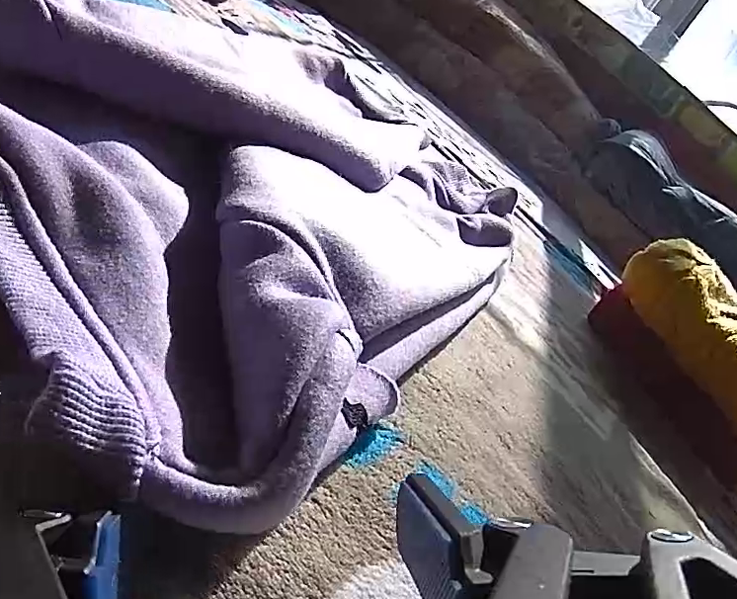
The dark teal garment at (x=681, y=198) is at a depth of 136 centimetres.
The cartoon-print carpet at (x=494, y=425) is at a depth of 29 centimetres.
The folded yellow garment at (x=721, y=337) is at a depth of 52 centimetres.
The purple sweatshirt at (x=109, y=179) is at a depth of 20 centimetres.
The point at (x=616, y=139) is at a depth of 140 centimetres.
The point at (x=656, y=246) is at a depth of 57 centimetres.
